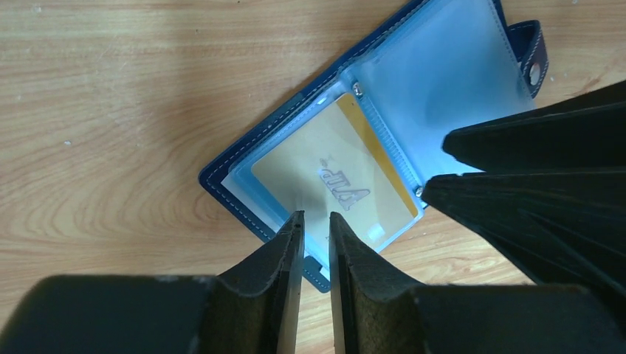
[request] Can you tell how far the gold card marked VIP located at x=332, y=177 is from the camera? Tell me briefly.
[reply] Around 155 millimetres.
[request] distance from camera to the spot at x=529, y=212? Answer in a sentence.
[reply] It's roughly 103 millimetres from the lens.
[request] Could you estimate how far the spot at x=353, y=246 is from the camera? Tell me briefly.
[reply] Roughly 100 millimetres.
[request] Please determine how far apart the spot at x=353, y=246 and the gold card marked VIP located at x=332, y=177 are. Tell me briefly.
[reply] About 59 millimetres, straight-line.
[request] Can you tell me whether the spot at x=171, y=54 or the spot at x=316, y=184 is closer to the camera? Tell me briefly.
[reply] The spot at x=171, y=54, I think.
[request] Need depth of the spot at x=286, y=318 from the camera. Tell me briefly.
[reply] 67 millimetres or so.
